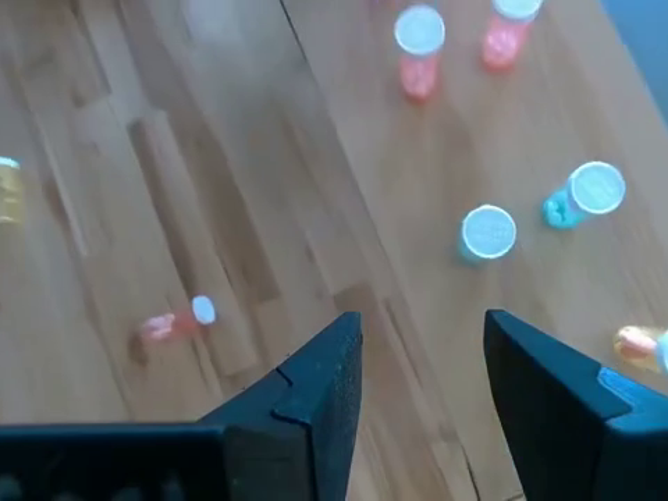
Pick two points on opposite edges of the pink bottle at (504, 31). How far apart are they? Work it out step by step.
Physical span ~ 2.2 cm
Endpoints: (488, 27), (524, 37)
Span in the image = sqrt((524 - 488)**2 + (37 - 27)**2) = 37 px
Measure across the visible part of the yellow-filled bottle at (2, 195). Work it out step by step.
Physical span ~ 6.5 cm
Endpoints: (0, 157), (5, 222)
Span in the image = sqrt((5 - 0)**2 + (222 - 157)**2) = 65 px
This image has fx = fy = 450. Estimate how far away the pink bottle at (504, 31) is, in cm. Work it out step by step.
Distance from the camera = focal length * physical span / span in the image = 450 * 2.2 / 37 = 26.8 cm
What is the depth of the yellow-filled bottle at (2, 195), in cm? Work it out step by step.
Distance from the camera = focal length * physical span / span in the image = 450 * 6.5 / 65 = 45.0 cm
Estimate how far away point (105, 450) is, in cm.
3.5
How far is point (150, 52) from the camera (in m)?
0.47
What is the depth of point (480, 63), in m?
0.30
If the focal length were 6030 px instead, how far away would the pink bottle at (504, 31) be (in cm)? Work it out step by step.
Distance from the camera = focal length * physical span / span in the image = 6030 * 2.2 / 37 = 358.5 cm
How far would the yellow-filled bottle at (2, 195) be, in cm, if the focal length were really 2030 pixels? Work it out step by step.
Distance from the camera = focal length * physical span / span in the image = 2030 * 6.5 / 65 = 203.0 cm
